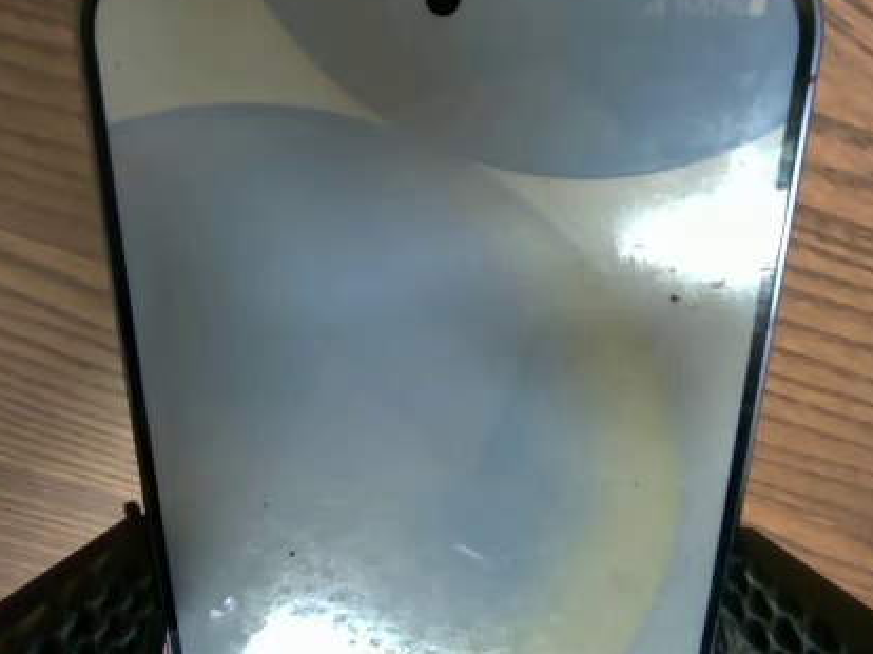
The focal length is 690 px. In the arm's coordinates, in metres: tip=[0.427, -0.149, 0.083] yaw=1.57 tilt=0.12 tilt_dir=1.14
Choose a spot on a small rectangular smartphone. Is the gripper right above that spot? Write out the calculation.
Small rectangular smartphone: pixel (452, 144)
Spot straight below the gripper: (444, 557)
Gap right in the picture: about 0.000 m
Gap up in the picture: about 0.057 m
Picture right, in the arm's axes = (cos(yaw), sin(yaw)) = (cos(1.57), sin(1.57)) = (0.001, 1.000)
Picture up, in the arm's axes = (-sin(yaw), cos(yaw)) = (-1.000, 0.001)
Move = gap right * picture right + gap up * picture up = 0.000 * (0.001, 1.000) + 0.057 * (-1.000, 0.001) = (-0.057, 0.000) m
New position = tip + move = (0.427, -0.149) + (-0.057, 0.000) = (0.370, -0.149) m
Length of the move = sqrt((-0.057)^2 + 0.000^2) = 0.057 m
Lined up (within 0.02 m)? 0.057 >= 0.02, so no
